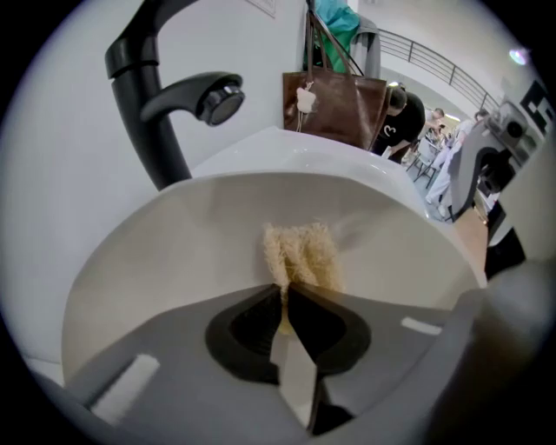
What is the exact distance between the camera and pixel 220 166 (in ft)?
0.67

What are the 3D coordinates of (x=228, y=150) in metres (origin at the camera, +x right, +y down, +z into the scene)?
(-0.106, -0.149, 0.245)

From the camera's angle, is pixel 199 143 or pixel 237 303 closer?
pixel 237 303

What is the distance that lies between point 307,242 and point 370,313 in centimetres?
7.2

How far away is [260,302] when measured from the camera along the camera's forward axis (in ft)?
0.24

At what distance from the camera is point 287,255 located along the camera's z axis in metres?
0.11

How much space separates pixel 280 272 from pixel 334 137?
47.7 centimetres

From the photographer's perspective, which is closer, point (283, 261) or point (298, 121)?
point (283, 261)

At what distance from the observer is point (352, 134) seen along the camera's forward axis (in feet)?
1.18

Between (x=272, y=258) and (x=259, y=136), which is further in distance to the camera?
(x=259, y=136)

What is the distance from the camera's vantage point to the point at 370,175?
241 mm

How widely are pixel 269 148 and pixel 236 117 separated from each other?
0.357 ft

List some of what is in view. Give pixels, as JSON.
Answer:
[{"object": "black faucet", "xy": [148, 104]}, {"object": "black curved tap", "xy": [156, 140]}, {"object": "beige round pan", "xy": [156, 260]}]

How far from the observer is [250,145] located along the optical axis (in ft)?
0.87

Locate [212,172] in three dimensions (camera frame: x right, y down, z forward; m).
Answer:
(-0.106, -0.079, 0.187)

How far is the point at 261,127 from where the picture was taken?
32.6 cm

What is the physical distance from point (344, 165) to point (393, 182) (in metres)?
0.11

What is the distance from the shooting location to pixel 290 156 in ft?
0.81
